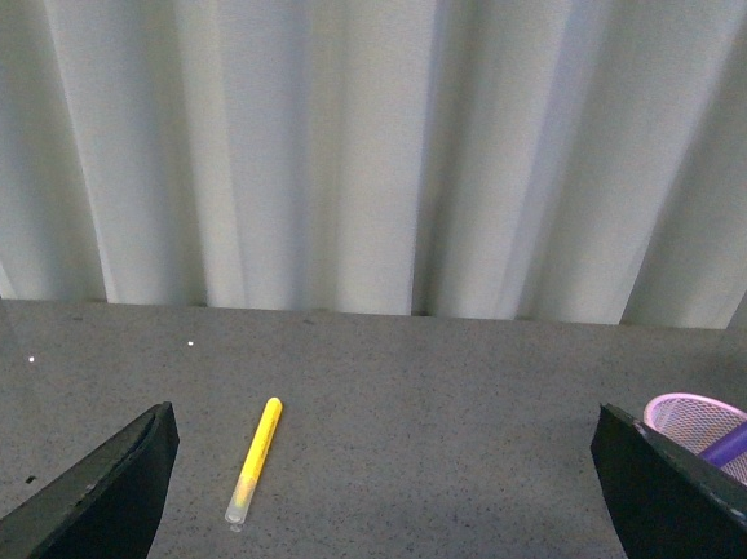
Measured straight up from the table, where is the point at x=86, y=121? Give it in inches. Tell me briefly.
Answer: It's 9.1 inches up.
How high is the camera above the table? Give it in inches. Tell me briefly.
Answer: It's 13.1 inches up.
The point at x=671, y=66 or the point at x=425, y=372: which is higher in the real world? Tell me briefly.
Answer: It's the point at x=671, y=66.
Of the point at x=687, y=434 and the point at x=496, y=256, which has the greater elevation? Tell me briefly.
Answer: The point at x=496, y=256 is higher.
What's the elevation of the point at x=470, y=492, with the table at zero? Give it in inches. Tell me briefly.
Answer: It's 0.0 inches up.
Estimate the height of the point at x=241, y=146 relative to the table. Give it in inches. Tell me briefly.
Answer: It's 8.3 inches up.
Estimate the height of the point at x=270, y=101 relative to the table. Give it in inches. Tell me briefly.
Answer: Its height is 10.1 inches.
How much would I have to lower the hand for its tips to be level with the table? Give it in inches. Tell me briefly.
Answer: The tips are 10.4 inches up.
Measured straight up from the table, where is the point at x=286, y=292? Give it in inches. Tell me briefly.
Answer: It's 0.9 inches up.
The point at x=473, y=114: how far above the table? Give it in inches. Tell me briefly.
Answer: Its height is 9.8 inches.
